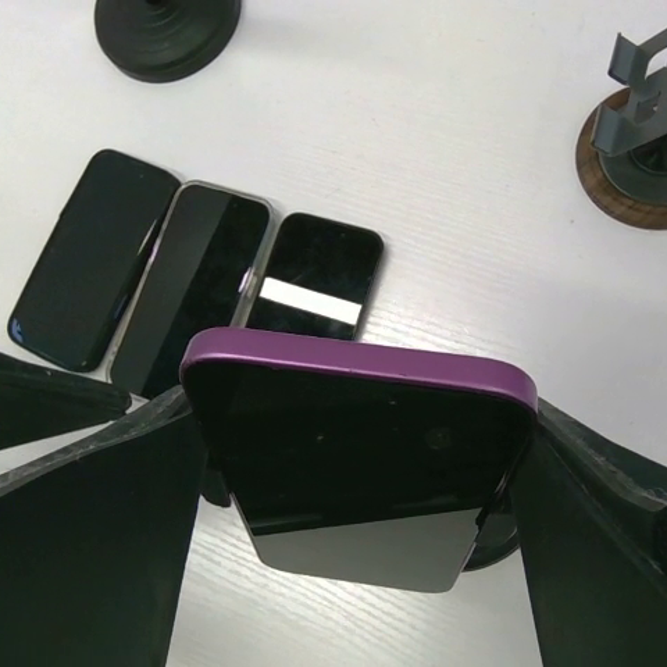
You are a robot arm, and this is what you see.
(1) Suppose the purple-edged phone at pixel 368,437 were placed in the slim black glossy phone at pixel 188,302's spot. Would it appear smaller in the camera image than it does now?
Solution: Yes
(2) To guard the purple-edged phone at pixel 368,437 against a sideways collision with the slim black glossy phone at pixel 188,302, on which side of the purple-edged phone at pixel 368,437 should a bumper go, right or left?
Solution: Left
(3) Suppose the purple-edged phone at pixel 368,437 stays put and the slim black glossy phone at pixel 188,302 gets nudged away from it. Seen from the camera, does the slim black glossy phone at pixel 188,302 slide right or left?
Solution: Left
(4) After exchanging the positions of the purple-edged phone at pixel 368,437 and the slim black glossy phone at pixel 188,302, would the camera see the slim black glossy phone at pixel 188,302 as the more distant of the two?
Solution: No
